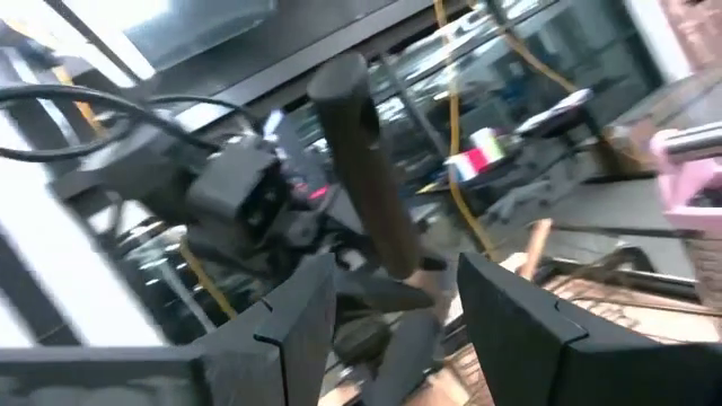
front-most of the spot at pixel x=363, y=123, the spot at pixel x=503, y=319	The spot at pixel x=503, y=319
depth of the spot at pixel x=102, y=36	1.6 m
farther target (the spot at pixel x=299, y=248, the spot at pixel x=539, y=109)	The spot at pixel x=539, y=109
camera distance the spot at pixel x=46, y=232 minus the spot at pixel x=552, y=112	-0.8 m
